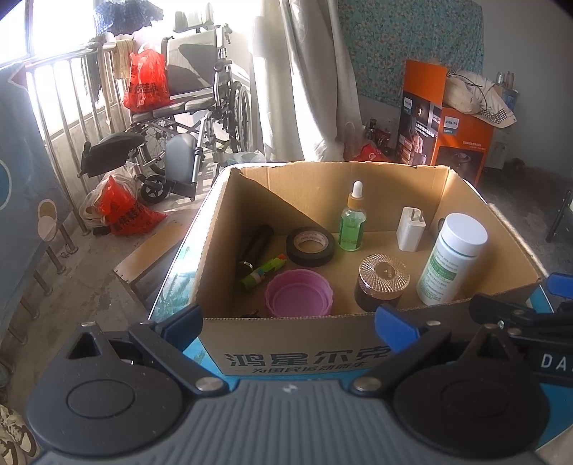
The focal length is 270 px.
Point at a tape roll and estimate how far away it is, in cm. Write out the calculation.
Pixel: (317, 255)
Edge pixels: (286, 246), (335, 246)
Size in pixels = 335 − 286 = 49 px
Real size ≈ 6.5 cm
Distance from the camera = focal length × real size ÷ size in pixels = 270 × 6.5 ÷ 49 = 35.8 cm
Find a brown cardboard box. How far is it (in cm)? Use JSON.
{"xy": [291, 196], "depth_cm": 35.6}
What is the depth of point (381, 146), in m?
1.814
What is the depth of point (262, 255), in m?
0.360
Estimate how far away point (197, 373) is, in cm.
6.4
